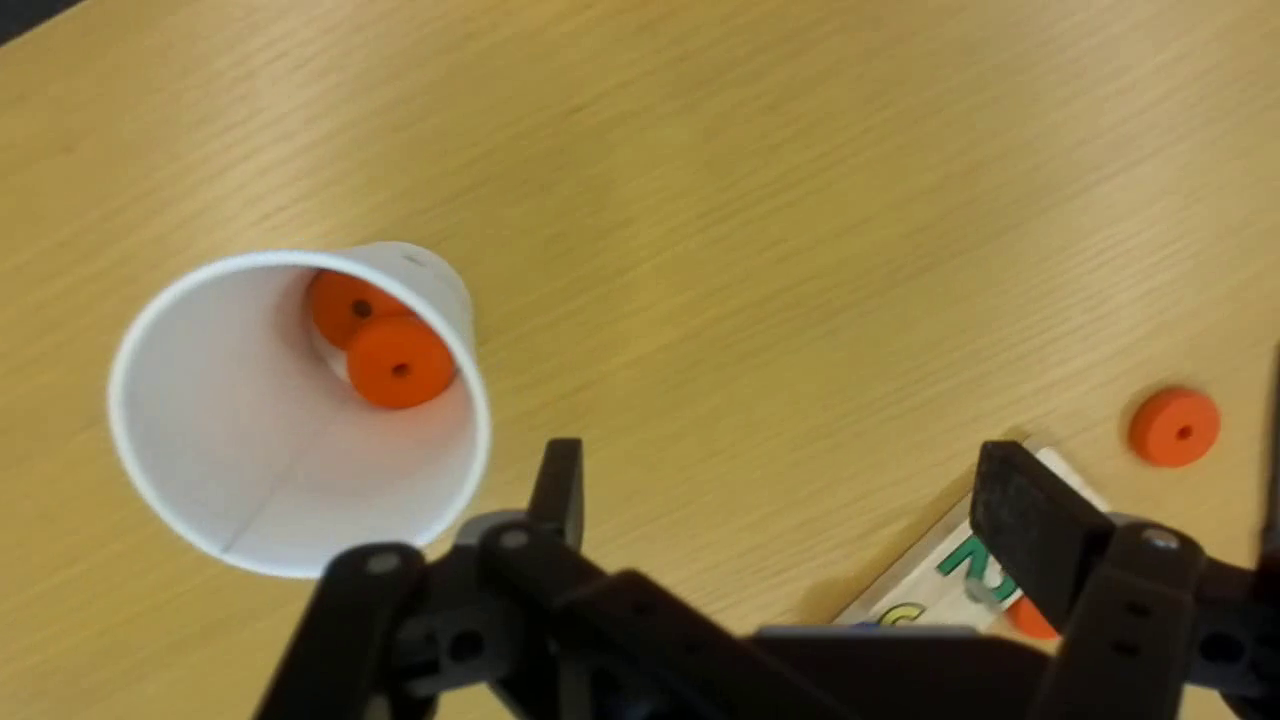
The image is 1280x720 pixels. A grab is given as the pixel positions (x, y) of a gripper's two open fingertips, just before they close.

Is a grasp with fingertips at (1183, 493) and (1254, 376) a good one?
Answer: No

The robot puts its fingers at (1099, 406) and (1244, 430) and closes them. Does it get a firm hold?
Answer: Yes

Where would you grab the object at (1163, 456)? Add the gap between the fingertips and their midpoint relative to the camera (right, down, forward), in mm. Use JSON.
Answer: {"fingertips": [[1128, 477], [1208, 370]], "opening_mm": 58, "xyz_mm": [237, 29, 334]}

